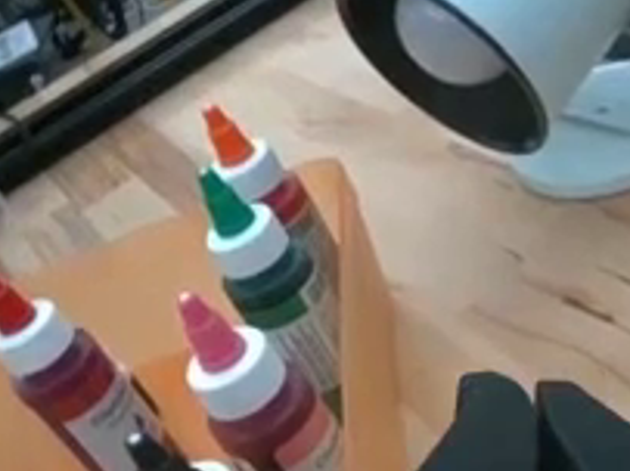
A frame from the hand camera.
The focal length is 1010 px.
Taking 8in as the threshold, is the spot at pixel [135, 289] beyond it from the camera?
Yes
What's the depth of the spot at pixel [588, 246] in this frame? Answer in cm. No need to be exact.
Approximately 44cm.
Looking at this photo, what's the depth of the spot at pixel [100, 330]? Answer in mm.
The depth is 497mm.
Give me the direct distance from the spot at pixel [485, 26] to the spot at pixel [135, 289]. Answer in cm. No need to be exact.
approx 21cm
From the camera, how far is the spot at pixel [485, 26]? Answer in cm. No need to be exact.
Roughly 37cm.
